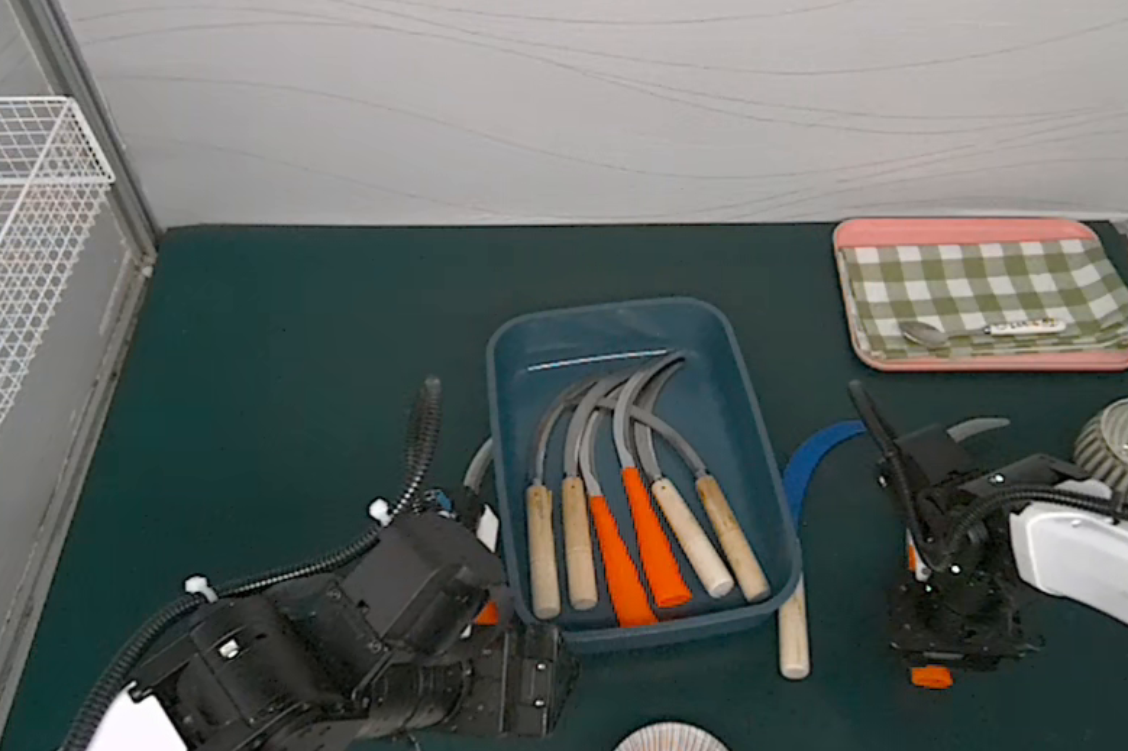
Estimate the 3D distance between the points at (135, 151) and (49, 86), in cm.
11.8
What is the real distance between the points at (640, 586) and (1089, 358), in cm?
55.0
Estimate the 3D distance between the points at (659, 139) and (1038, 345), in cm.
46.5
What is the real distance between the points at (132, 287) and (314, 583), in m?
0.82
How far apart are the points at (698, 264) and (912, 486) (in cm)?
49.1
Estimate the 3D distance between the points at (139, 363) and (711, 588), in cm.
64.7
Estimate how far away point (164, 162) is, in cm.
117.7
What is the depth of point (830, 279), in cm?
119.6
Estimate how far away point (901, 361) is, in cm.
111.6
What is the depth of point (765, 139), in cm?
117.4
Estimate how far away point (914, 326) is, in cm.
113.7
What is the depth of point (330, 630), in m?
0.54
